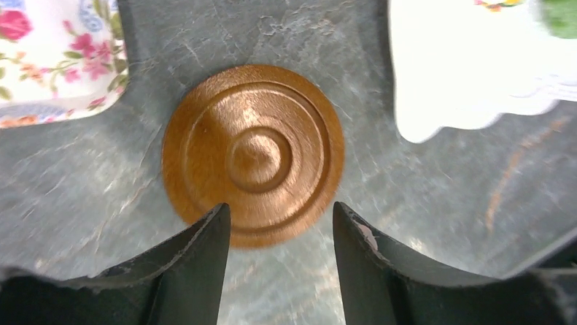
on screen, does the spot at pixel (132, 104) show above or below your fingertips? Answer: Above
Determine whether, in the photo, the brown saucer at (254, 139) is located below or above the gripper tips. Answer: Above
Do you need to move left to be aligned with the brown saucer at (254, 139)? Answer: Yes
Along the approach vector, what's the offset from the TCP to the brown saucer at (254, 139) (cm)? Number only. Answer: 5.0
